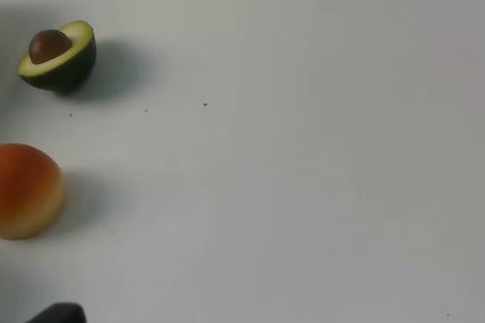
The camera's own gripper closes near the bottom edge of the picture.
[request] I need the approach-axis distance from the fingertips to the round orange-red fruit at (20, 190). Roughly is fine. Use a full sentence.
[reply] Projected onto the approach axis, the distance from the fingertips to the round orange-red fruit at (20, 190) comes to 0.29 metres.
[request] On which side, left or right, of the fingers is the round orange-red fruit at (20, 190)? Use a full sentence.
[reply] In this image, the round orange-red fruit at (20, 190) sits on the gripper's left.
